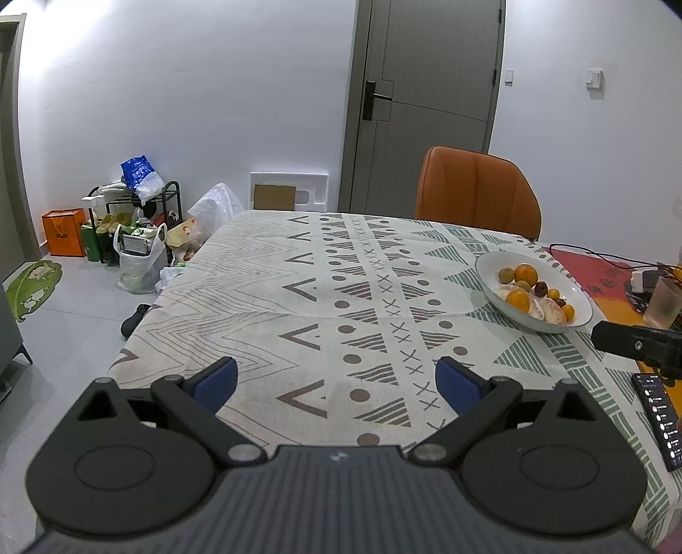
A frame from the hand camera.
Q: Which would the camera see as farther away: the spot at pixel (187,275) or the spot at pixel (528,57)?
A: The spot at pixel (528,57).
Q: Tell me the distance between the camera and the spot at pixel (454,398). A rough figure will do.
A: 12 cm.
Q: From where this photo was taken, how far away is the spot at pixel (424,124)? A rough figure will do.
A: 164 cm.
Q: If you measured from the camera, would the spot at pixel (117,333) or the spot at pixel (371,332) be closer?
A: The spot at pixel (371,332).
